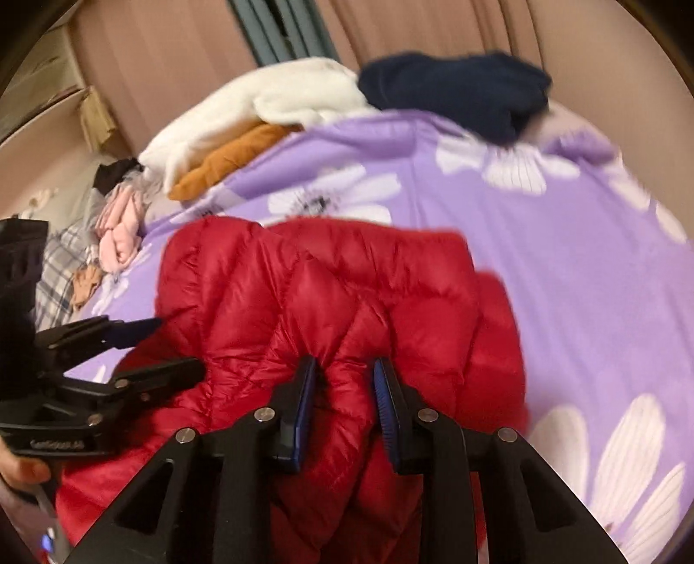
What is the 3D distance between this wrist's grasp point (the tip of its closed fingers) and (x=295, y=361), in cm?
2.7

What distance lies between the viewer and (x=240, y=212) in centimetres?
43.7

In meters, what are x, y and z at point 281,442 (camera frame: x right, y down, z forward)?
(-0.019, 0.042, 0.070)

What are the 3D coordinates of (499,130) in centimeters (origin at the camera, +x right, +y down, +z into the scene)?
(19.7, -21.7, 25.7)

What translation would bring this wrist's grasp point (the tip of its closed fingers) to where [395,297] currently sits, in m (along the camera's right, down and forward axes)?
(0.028, -0.037, 0.027)

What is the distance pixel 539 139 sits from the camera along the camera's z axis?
10.08 inches

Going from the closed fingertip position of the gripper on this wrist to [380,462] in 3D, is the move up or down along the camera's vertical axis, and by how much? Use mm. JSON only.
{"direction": "down", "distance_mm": 29}

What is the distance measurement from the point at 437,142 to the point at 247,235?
31.9 cm

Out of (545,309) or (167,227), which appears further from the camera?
(167,227)

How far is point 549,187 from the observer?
230 mm

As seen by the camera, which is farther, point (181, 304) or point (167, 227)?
point (167, 227)

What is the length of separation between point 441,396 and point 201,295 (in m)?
0.149

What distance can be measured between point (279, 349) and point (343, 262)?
61mm

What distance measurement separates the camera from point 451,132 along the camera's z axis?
0.307 metres

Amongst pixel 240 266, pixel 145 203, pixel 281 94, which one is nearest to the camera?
pixel 240 266

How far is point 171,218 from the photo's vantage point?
52.9 centimetres

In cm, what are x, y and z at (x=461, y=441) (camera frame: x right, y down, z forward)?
(3.2, 4.0, 6.4)

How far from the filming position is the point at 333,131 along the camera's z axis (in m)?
0.358

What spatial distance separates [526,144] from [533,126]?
4.6cm

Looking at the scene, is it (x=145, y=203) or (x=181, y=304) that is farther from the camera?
(x=145, y=203)

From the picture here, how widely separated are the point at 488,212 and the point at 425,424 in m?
0.236

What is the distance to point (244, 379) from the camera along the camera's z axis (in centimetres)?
13.4

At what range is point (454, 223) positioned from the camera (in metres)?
0.240

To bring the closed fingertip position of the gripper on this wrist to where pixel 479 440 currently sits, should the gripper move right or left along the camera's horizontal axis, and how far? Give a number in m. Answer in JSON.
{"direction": "right", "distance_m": 0.041}

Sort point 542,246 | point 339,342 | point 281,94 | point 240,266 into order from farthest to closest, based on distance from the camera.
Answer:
1. point 281,94
2. point 542,246
3. point 240,266
4. point 339,342

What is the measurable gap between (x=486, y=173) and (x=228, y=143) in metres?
0.450

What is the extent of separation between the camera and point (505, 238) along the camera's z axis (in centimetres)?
20.7
